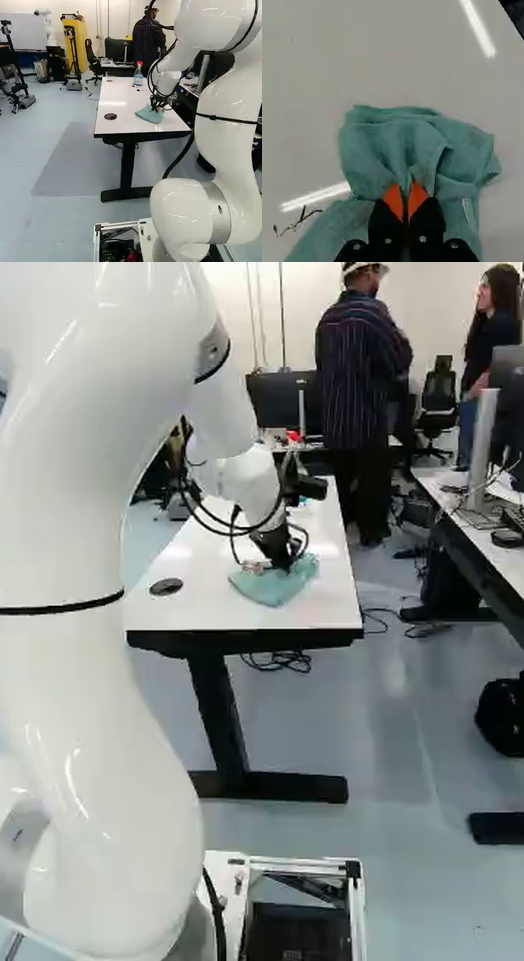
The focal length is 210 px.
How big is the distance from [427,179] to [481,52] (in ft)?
0.50

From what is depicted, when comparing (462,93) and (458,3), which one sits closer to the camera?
(462,93)

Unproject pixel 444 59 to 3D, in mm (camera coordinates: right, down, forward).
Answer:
(57, -77, 234)

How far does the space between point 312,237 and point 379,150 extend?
104 mm

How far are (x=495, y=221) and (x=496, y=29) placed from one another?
20.4cm

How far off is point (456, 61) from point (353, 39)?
130mm

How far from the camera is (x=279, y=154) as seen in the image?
240 millimetres

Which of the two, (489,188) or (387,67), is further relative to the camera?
(387,67)

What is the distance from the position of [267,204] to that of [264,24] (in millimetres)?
243

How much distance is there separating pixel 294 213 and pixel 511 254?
212 millimetres

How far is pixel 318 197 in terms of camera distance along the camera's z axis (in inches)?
8.45

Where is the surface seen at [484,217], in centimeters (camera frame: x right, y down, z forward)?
(8.2, 7.7, 17.2)

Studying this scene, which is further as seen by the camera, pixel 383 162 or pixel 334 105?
pixel 334 105

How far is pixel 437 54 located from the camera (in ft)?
0.78

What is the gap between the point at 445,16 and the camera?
0.25 meters

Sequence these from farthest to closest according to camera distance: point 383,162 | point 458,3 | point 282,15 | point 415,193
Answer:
point 282,15 > point 458,3 > point 383,162 > point 415,193

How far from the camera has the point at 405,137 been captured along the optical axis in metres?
0.20

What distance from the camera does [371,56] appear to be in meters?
0.26

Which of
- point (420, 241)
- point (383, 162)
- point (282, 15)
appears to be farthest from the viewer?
point (282, 15)

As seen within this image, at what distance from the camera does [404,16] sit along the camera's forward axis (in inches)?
10.43

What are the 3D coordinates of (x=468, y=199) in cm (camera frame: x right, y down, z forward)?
(6.6, 6.0, 17.1)

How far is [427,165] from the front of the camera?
18.1cm

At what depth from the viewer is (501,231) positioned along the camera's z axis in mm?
164
